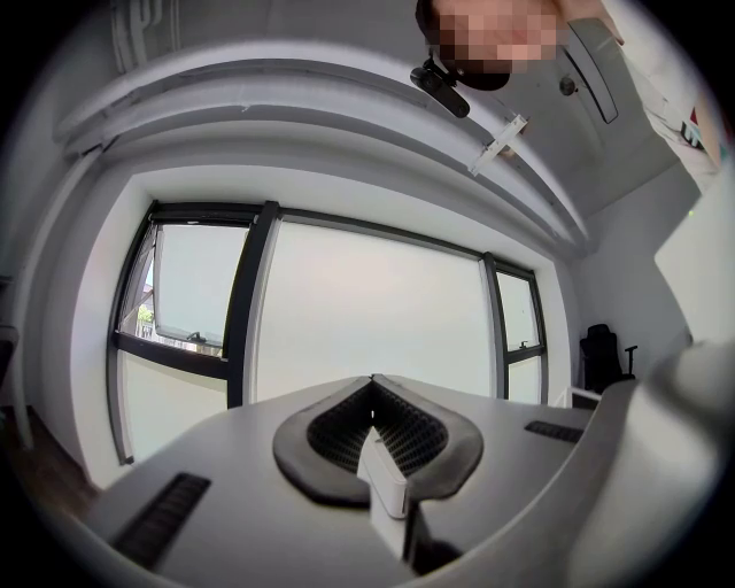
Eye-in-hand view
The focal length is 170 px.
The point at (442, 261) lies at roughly 122.2 cm from the camera.
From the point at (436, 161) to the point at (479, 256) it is 86.7 cm.
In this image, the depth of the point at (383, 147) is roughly 78.2 cm.
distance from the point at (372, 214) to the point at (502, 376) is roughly 145.6 cm
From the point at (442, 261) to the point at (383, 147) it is 85.4 cm.
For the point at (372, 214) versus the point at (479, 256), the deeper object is the point at (479, 256).
